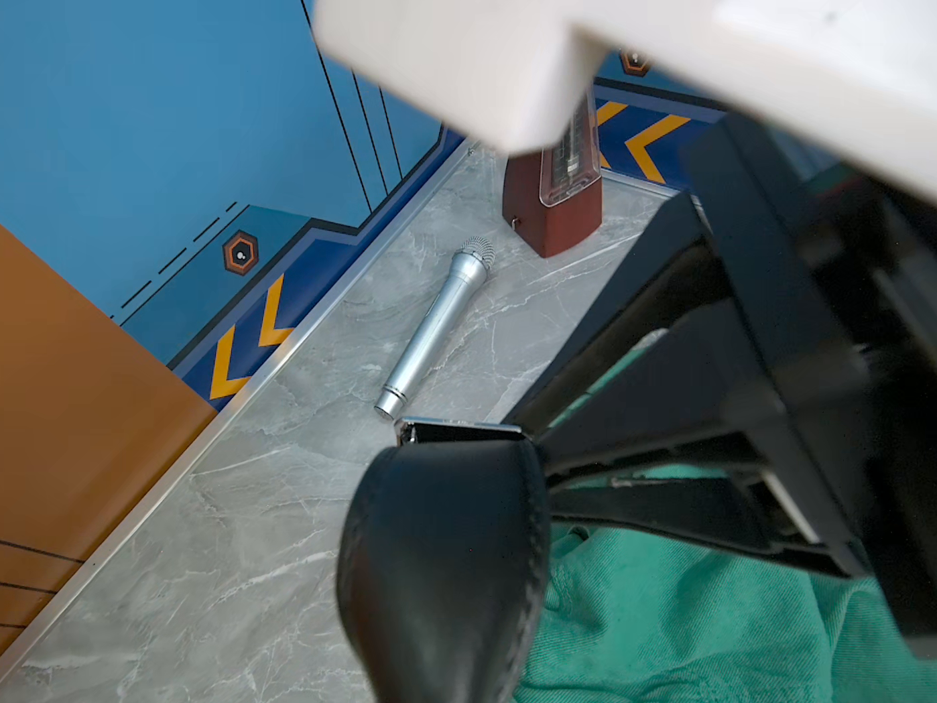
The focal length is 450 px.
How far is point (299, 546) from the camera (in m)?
0.444
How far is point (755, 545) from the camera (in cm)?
10.0
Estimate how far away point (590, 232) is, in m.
0.570
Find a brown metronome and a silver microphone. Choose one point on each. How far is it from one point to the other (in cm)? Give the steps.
Brown metronome: pixel (550, 179), depth ≈ 50.8 cm
Silver microphone: pixel (474, 258), depth ≈ 52.9 cm
Gap across the image ≈ 11.4 cm
Depth gap = 52.9 - 50.8 = 2.1 cm
Straight-line distance = √(gap across the image² + depth gap²) = √(11.4² + 2.1²) = 11.6 cm
